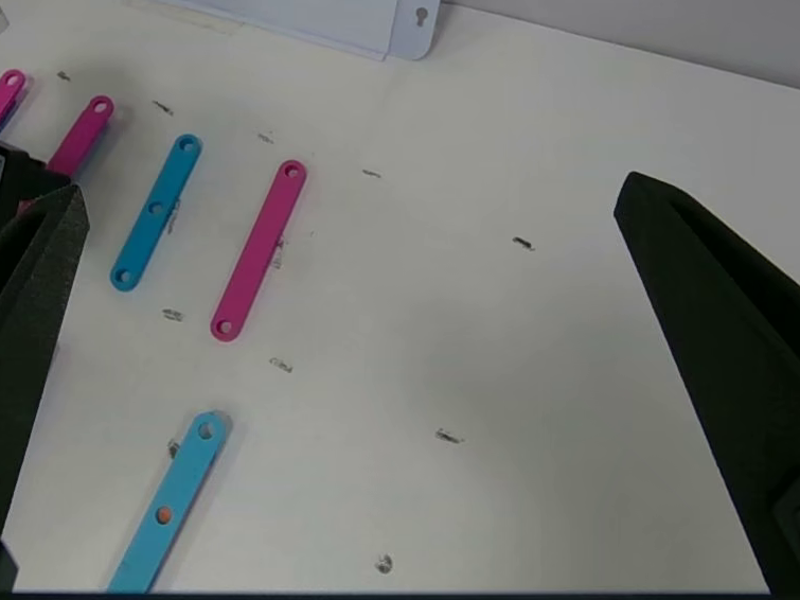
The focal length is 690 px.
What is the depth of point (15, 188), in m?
0.387
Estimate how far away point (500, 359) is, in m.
0.400
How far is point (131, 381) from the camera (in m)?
0.423
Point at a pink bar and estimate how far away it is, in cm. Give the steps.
Location: (248, 275)
Edge pixels: (220, 339), (297, 161)
Apparent size = √((297 - 220)² + (339 - 161)²) = 194 px
Physical size ≈ 12.9 cm
Distance = focal length × physical size / apparent size = 690 × 12.9 / 194 = 45.9 cm
